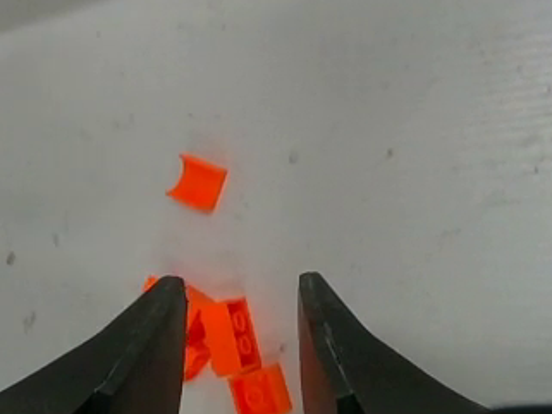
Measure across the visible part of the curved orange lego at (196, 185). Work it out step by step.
Real size: about 1.6 cm
Opposite edges: (189, 205), (206, 162)
Size in the image = sqrt((206 - 189)^2 + (205 - 162)^2) = 46 px
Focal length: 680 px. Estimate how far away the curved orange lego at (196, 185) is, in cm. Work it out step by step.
Distance = focal length * real size / size in the image = 680 * 1.6 / 46 = 23.7 cm
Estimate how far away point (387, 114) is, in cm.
21.7
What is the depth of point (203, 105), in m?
0.245
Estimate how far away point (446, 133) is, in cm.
20.9
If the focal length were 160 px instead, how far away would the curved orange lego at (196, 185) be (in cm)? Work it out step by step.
Distance = focal length * real size / size in the image = 160 * 1.6 / 46 = 5.6 cm
